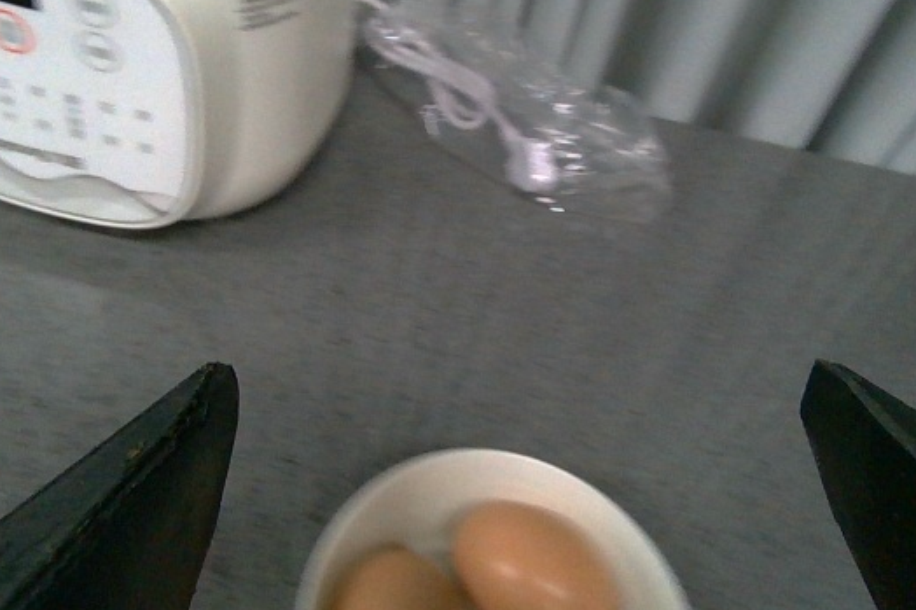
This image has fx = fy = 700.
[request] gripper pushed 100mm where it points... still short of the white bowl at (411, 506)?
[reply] No.
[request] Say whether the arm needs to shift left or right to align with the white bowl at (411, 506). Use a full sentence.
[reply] To grasp the white bowl at (411, 506), the jaws have to slide left.
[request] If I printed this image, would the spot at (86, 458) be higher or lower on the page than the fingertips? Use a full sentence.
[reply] In the image, the spot at (86, 458) appears lower than the fingertips.
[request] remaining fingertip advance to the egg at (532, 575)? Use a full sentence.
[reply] In the pointing direction, the distance still to close between the jaws and the egg at (532, 575) is 60mm.
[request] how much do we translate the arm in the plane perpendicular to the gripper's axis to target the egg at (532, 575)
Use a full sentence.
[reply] The sideways and vertical offset from the gripper's axis to the egg at (532, 575) is 18mm right and 138mm down.
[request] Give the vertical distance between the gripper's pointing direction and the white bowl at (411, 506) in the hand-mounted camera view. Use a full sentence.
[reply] Viewed through the wrist-mounted camera, the white bowl at (411, 506) is displaced vertically from the gripper's boresight by 128mm down.
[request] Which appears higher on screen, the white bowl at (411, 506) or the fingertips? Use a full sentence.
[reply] The fingertips are higher in the picture.
